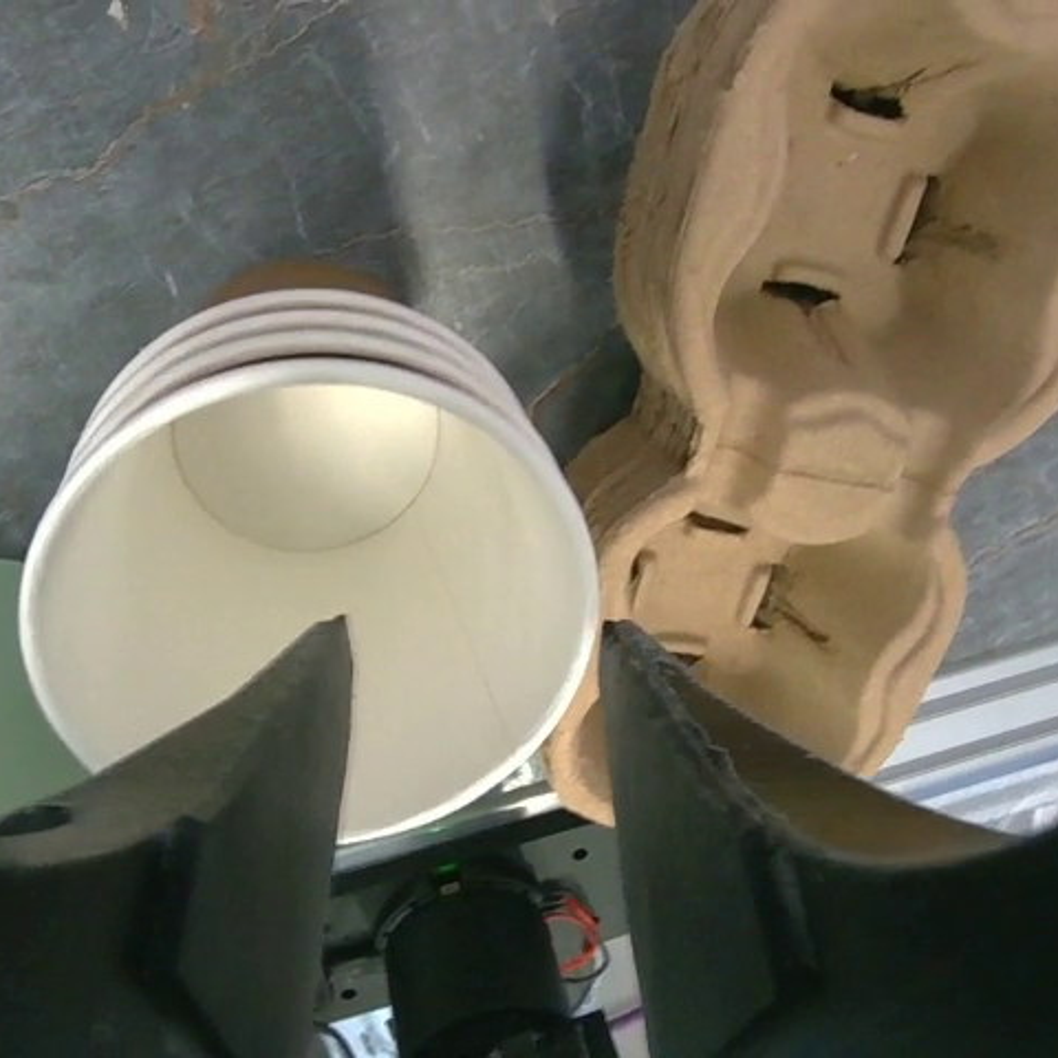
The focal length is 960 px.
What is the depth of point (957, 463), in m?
0.223
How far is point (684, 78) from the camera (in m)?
0.190
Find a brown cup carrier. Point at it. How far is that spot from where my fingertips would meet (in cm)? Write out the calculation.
Where the fingertips would meet: pixel (474, 640), depth ≈ 15.0 cm
Brown cup carrier: pixel (900, 192), depth ≈ 23.0 cm
Ahead = object depth − fingertip depth = 23.0 − 15.0 = 8.0 cm
Right of the fingertips ≈ 10.2 cm
Down from the fingertips ≈ -9.9 cm
Total distance = √(ahead² + right² + down²) = √(8.0² + 10.2² + (-9.9)²) = 16.3 cm
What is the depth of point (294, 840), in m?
0.104
